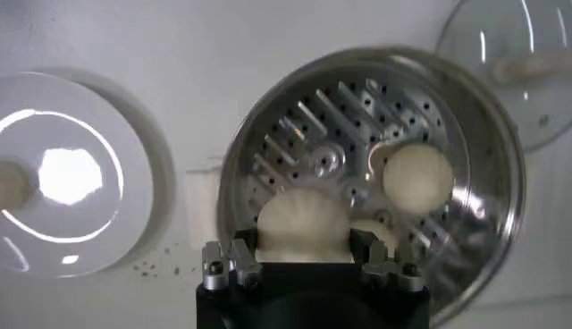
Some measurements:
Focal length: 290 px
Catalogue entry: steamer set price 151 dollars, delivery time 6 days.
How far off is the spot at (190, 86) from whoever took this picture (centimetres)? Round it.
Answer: 45 cm
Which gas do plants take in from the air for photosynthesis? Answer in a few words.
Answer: Carbon dioxide
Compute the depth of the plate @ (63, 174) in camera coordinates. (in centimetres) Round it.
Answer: 46 cm
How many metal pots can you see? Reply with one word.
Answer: One
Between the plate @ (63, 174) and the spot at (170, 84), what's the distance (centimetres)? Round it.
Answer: 22 cm
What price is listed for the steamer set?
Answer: 151 dollars
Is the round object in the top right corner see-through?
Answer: Yes, it is see-through.
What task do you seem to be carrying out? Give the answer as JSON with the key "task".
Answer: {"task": "moving round buns into or out of a steamer"}
